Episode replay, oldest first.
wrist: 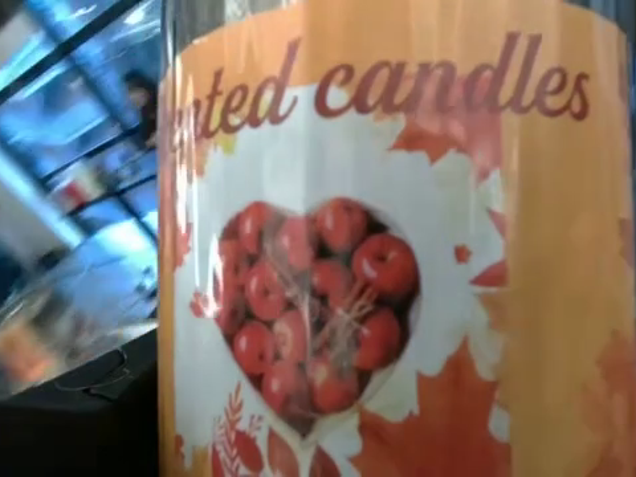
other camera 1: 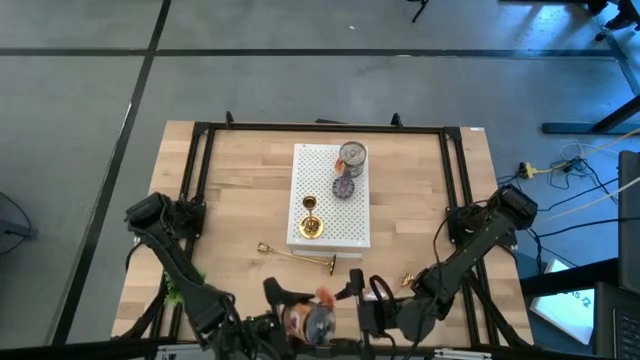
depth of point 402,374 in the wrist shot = 48 mm.
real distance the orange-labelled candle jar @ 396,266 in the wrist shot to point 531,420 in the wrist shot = 24 mm.
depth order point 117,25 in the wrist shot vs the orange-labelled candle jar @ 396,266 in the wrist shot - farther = Point 117,25 in the wrist shot.
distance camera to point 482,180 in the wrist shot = 48 mm.
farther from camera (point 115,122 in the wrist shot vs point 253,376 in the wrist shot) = Point 115,122 in the wrist shot.
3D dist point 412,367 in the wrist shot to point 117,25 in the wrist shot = 3876 mm.
